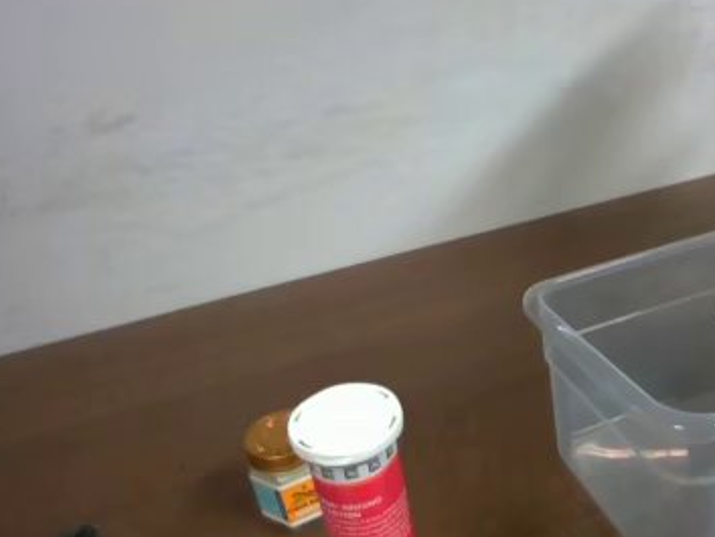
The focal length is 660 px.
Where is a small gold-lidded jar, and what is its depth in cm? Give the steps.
Location: (280, 473)
Endpoints: (261, 418), (296, 526)
Apparent size = √((296 - 261)² + (526 - 418)²) = 114 px
Physical size ≈ 6.0 cm
Distance from the camera = focal length · physical size / apparent size = 660 · 6.0 / 114 = 34.7 cm
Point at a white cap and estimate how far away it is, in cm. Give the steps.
Location: (347, 420)
Endpoints: (293, 441), (400, 406)
Apparent size = √((400 - 293)² + (441 - 406)²) = 113 px
Physical size ≈ 3.1 cm
Distance from the camera = focal length · physical size / apparent size = 660 · 3.1 / 113 = 18.1 cm
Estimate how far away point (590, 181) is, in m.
0.688
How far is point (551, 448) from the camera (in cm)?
37.5
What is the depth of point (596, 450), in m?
0.314
